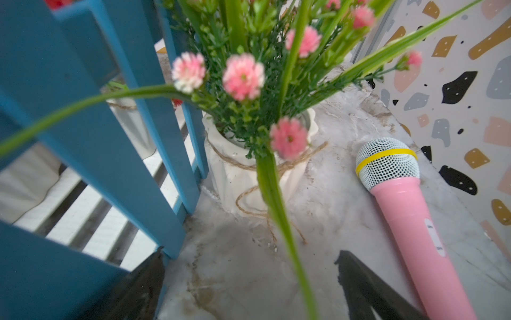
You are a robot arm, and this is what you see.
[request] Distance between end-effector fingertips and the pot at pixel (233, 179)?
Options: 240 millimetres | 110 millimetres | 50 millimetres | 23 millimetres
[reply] 50 millimetres
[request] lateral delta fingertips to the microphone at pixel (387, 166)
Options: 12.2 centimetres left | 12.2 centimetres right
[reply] 12.2 centimetres right
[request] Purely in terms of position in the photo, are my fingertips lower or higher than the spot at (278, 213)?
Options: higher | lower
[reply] lower
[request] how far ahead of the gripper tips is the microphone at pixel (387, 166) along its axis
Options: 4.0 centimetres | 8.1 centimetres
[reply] 8.1 centimetres
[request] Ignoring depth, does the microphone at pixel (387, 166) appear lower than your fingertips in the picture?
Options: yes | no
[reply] no
